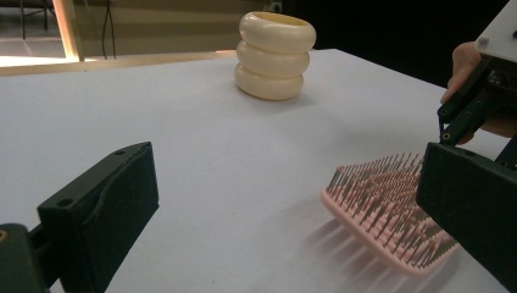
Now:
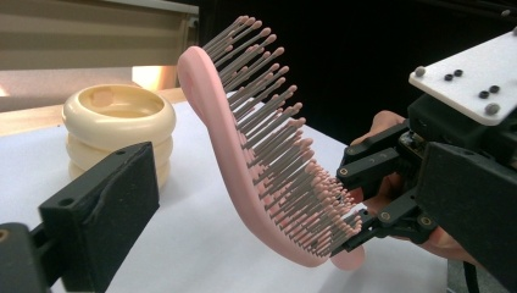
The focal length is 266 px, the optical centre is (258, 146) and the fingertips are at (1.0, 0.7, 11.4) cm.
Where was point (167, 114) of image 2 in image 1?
[310, 28]
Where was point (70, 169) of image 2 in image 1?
[236, 74]
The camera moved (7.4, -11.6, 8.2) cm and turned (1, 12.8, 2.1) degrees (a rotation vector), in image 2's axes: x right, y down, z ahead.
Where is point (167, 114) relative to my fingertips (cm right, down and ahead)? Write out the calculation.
In image 1: (310, 28)
Lens distortion: small
With the camera's turn undone = (310, 28) rotated by (-1, -12.8, -2.1) degrees = (246, 35)
Shift in x = 246 − 167 = 79 px
Pixels from centre = 246 − 258 = -12 px
Depth = (focal length × move right − pixels from centre × move ahead) / shift = (266 × 7.4 − (-12) × 8.2) / 79 = (1968.4 − (-98.4)) / 79 = 2066.8 / 79 = 26.2 cm
Right of the camera = (x − centre x) × depth / focal length = (167 − 258) × 26.2 / 266 = -9.0 cm
Down from the camera = (y − centre y) × depth / focal length = (114 − 146) × 26.2 / 266 = -3.2 cm
From the fingertips = (right, down, depth) − fingertips = (-9.0, -3.2, 26.2) − (1.0, 0.7, 11.4) = (-10.0, -3.9, 14.8) cm
Between the fingers? no
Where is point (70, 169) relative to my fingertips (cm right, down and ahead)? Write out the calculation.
In image 1: (236, 74)
Lens distortion: small
With the camera's turn undone = (236, 74) rotated by (-1, -12.8, -2.1) degrees = (172, 78)
Shift in x = 172 − 70 = 102 px
Pixels from centre = 172 − 258 = -86 px
Depth = (focal length × move right − pixels from centre × move ahead) / shift = (266 × 7.4 − (-86) × 8.2) / 102 = (1968.4 − (-705.2)) / 102 = 2673.6 / 102 = 26.2 cm
Right of the camera ≈ -18.8 cm
Down from the camera ≈ 2.2 cm
From the fingertips = (right, down, depth) − fingertips = (-18.8, 2.2, 26.2) − (1.0, 0.7, 11.4) = (-19.8, 1.5, 14.8) cm
Between the fingers? no
